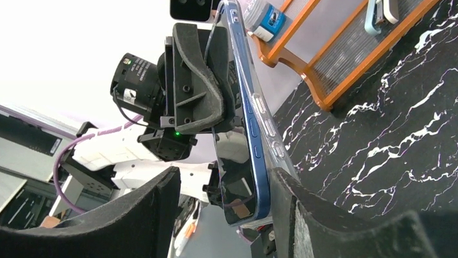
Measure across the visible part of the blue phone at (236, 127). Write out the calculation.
Real size ≈ 14.5 cm
Edge pixels: (220, 4), (249, 222)
Apparent size = √((249 - 220)² + (222 - 4)²) = 220 px
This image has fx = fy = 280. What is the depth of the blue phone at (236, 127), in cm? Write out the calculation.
Distance = focal length · real size / apparent size = 280 · 14.5 / 220 = 18.5 cm
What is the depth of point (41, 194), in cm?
283.8
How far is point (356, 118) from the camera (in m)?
0.483
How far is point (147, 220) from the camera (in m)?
0.090
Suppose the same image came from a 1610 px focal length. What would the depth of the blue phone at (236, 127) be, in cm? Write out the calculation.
Distance = focal length · real size / apparent size = 1610 · 14.5 / 220 = 106.1 cm
